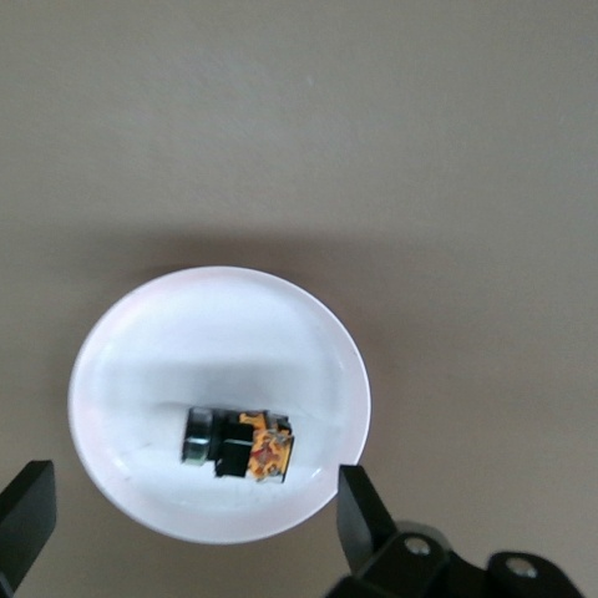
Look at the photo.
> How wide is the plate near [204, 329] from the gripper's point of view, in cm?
18.7 centimetres
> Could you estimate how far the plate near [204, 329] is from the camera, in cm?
30.4 centimetres
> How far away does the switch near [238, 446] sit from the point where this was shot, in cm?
29.1 centimetres
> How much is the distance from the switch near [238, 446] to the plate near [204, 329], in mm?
74 millimetres
